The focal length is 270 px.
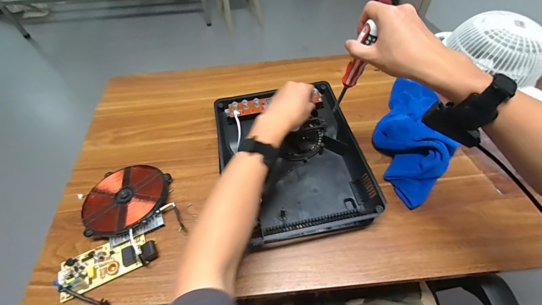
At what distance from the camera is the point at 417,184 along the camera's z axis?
51.5 cm

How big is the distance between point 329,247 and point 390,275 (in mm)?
108

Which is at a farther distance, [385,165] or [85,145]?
[85,145]

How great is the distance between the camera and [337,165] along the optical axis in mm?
556

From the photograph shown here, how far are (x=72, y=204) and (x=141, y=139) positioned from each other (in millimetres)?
195

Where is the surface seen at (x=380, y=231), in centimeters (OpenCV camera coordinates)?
(19.8, 14.2, 49.4)

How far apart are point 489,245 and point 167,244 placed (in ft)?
1.879

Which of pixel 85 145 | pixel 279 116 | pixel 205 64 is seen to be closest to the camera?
pixel 279 116

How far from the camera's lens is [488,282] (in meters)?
0.520

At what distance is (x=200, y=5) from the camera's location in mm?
2206

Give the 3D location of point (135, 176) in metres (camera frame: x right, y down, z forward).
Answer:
(-0.288, 0.050, 0.578)

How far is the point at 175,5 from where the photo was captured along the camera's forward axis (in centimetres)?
223.4

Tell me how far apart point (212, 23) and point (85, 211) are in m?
2.101

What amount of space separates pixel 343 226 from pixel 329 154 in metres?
0.150

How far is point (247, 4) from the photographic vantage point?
2.303m

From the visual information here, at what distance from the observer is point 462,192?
20.67 inches

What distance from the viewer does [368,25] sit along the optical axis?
374 millimetres

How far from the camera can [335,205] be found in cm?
50.5

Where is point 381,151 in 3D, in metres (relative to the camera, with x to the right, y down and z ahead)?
(0.237, -0.002, 0.583)

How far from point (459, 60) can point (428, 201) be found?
0.980 ft

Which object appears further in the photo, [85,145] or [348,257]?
[85,145]

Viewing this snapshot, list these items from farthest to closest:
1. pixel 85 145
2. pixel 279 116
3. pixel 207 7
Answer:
pixel 207 7 > pixel 85 145 > pixel 279 116

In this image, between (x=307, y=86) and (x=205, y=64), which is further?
(x=205, y=64)
